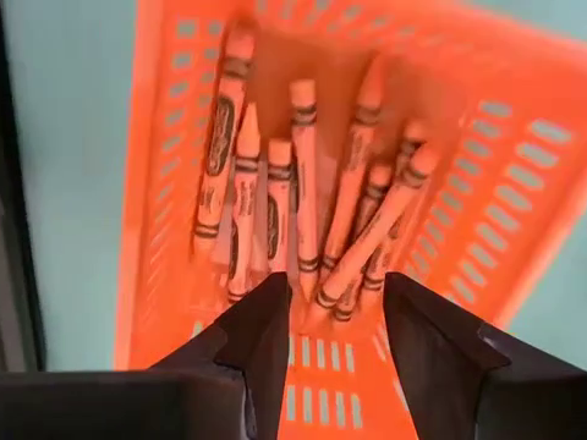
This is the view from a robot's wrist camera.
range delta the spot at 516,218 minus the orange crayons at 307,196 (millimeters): -31
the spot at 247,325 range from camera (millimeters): 74
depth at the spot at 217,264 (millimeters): 167
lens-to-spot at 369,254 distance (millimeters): 157
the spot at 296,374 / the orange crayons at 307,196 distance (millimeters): 79
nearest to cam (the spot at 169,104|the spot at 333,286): spot at 169,104
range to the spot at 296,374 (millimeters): 170
